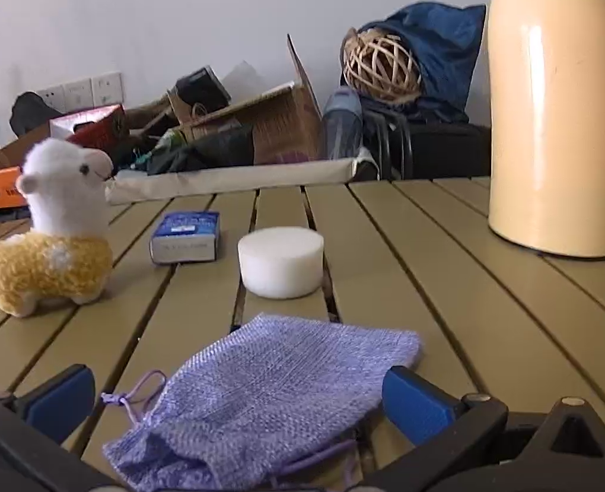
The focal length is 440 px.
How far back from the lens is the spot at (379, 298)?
roughly 0.280 meters
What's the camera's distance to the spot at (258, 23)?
roughly 1.034 meters
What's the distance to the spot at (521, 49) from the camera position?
roughly 0.294 meters
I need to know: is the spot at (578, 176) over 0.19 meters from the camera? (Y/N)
Y
